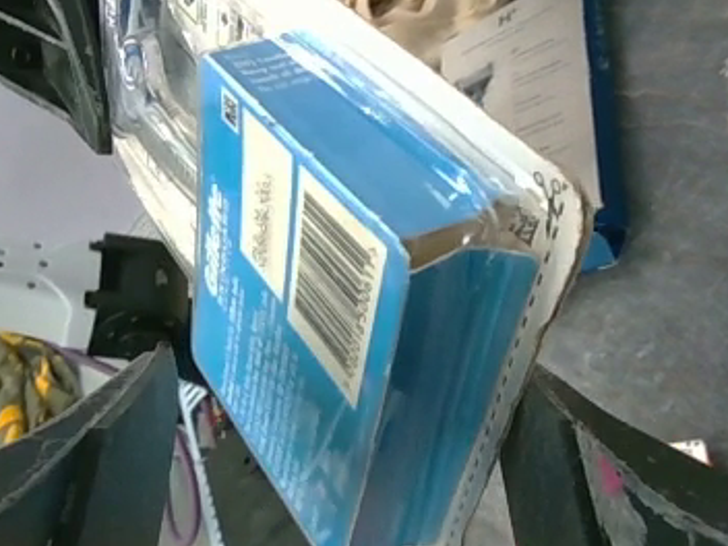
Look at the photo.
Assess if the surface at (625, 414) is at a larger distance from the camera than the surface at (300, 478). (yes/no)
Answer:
yes
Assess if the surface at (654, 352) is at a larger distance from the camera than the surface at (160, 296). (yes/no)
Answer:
no
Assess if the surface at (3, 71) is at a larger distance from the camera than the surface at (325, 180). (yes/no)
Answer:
yes
